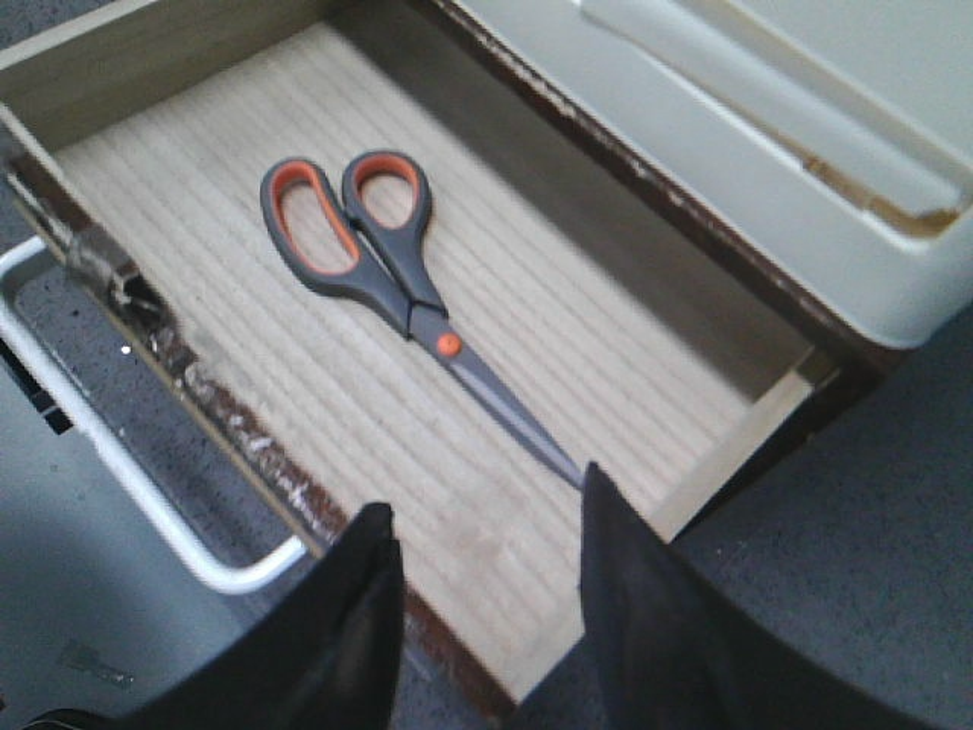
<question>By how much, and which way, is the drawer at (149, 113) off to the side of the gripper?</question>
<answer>Roughly 16.0 cm to the left.</answer>
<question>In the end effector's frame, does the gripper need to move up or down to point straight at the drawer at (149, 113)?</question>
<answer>You'd move up.</answer>
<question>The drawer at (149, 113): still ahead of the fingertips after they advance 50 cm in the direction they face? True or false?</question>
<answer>False</answer>
